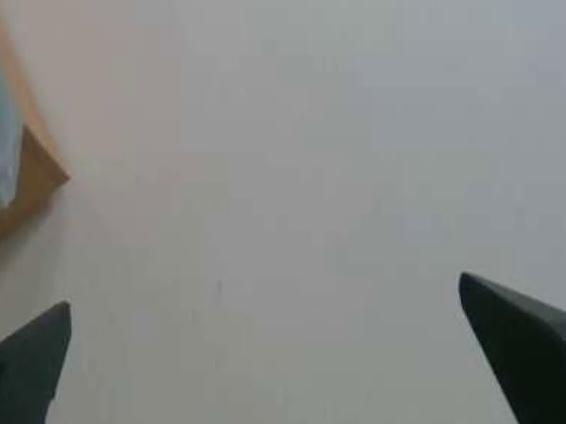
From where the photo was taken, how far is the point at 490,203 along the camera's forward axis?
0.637 m

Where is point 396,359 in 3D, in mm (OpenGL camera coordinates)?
(133, -133, -586)

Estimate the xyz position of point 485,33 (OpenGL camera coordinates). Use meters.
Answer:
(0.259, 0.174, -0.674)

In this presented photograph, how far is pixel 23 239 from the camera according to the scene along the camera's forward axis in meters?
0.534

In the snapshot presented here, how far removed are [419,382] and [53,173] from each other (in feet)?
1.500

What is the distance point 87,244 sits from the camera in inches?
21.54

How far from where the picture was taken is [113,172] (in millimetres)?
566

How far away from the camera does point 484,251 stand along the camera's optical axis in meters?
0.625

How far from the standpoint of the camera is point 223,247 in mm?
574

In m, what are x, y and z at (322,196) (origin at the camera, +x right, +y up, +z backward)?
(0.045, 0.013, -0.605)

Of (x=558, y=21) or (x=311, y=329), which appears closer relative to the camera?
(x=311, y=329)

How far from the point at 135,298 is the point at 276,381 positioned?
0.593ft

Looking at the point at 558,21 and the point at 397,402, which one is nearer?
the point at 397,402

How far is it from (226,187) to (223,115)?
69 millimetres

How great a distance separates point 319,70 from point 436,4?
0.174 metres

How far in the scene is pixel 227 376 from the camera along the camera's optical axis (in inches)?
21.66

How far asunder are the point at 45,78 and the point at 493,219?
571 millimetres

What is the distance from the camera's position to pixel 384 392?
577mm

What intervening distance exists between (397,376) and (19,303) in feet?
1.477

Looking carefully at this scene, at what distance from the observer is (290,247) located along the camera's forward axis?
588 mm
